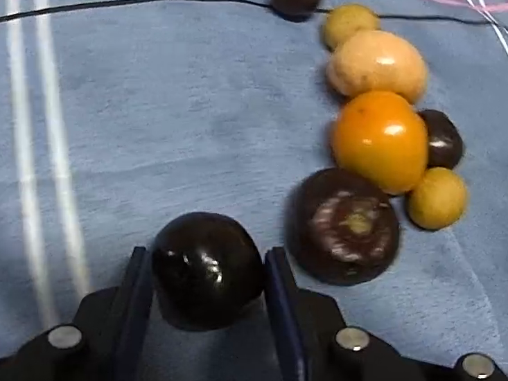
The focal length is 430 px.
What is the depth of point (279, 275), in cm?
10.5
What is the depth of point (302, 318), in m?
0.086
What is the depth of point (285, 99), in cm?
18.4
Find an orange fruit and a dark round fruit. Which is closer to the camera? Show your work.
Orange fruit: pixel (378, 139), depth ≈ 14.8 cm
Dark round fruit: pixel (208, 267), depth ≈ 10.9 cm
Compare the depths: 10.9 < 14.8
Answer: dark round fruit
